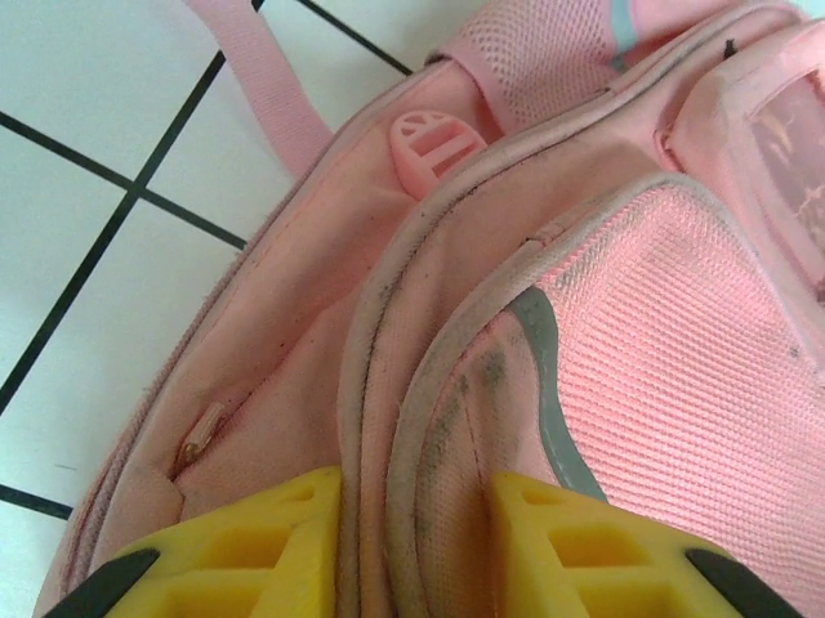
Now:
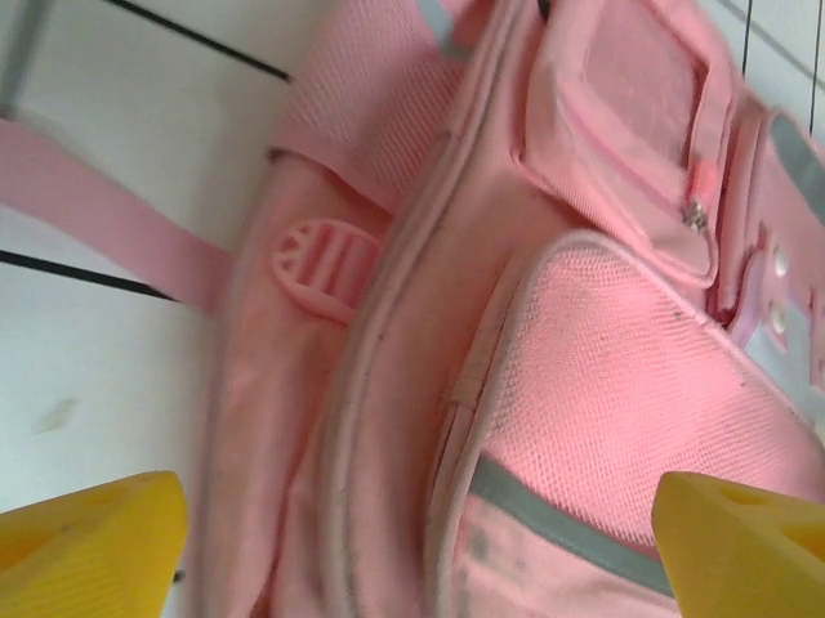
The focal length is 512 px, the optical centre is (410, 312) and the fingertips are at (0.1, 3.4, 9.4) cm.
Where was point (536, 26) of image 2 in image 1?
[716, 59]
